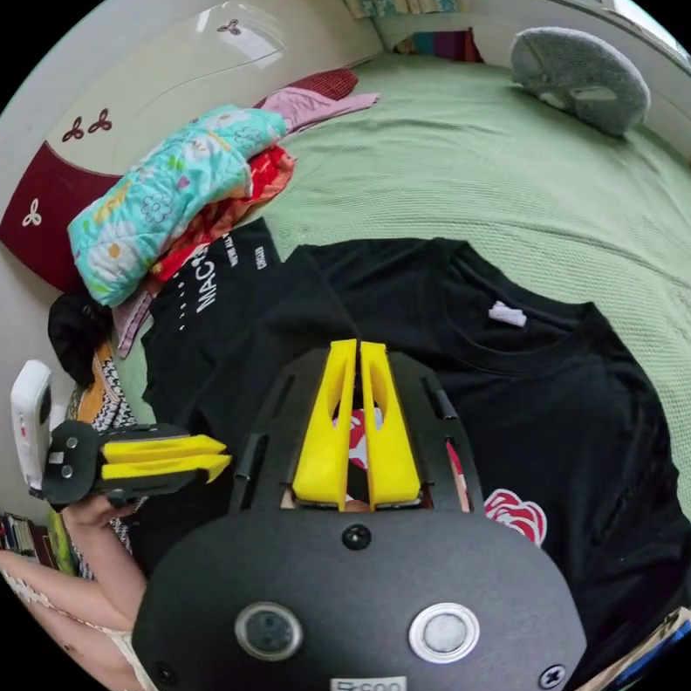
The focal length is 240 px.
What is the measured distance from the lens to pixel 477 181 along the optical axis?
0.30 meters

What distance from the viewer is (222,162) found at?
38.6 cm

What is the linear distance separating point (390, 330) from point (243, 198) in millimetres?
464

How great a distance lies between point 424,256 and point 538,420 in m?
0.22

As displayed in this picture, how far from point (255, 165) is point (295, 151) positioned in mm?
118

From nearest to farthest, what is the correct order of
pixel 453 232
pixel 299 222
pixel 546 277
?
1. pixel 546 277
2. pixel 453 232
3. pixel 299 222

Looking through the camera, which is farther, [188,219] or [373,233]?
[188,219]

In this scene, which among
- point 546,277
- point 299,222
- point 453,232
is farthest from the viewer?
point 299,222

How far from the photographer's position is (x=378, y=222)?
335mm

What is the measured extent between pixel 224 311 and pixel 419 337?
0.30 metres

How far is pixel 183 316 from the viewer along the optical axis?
41.5 centimetres

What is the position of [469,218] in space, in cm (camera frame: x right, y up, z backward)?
(16.8, 17.6, -28.1)

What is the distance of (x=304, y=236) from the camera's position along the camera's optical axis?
382 mm

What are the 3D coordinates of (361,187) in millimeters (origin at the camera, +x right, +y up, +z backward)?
(24, 280, -380)

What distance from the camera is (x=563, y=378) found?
180 mm

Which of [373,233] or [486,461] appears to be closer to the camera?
[486,461]

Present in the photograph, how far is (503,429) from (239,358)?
318 mm

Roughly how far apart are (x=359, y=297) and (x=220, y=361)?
0.689 feet

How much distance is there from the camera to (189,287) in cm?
43.5

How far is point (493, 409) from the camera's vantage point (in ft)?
0.66

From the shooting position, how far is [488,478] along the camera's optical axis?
185 millimetres

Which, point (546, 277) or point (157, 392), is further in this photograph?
point (157, 392)

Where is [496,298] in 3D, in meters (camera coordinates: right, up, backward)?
(0.162, 0.051, -0.228)
